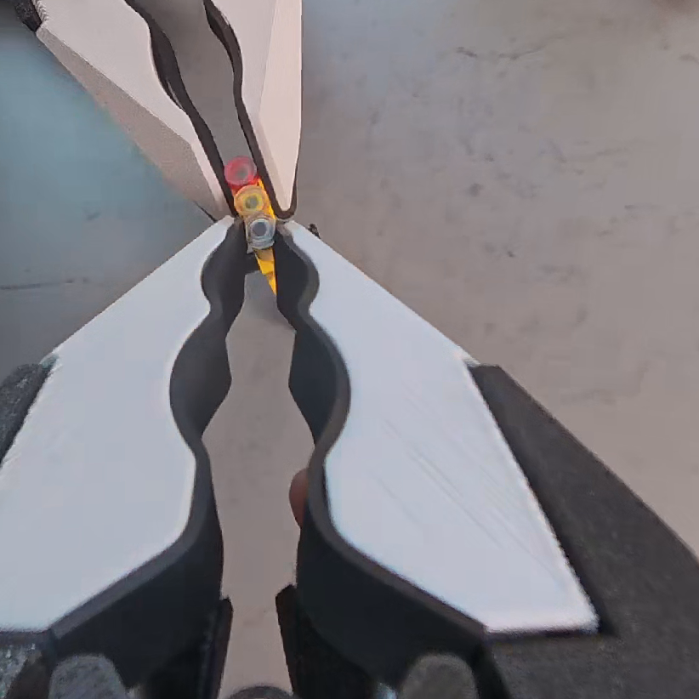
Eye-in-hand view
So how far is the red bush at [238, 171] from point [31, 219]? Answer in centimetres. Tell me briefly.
14.6 centimeters or so.
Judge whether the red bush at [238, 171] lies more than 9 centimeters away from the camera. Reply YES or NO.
YES
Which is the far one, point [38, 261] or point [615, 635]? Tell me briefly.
Point [38, 261] is deeper.
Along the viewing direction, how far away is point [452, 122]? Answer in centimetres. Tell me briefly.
Approximately 24.8 centimeters.
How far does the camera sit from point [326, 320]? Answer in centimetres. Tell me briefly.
Point [326, 320] sits about 10.5 centimeters away.
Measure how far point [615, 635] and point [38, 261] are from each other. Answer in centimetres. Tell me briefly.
roughly 24.2 centimeters
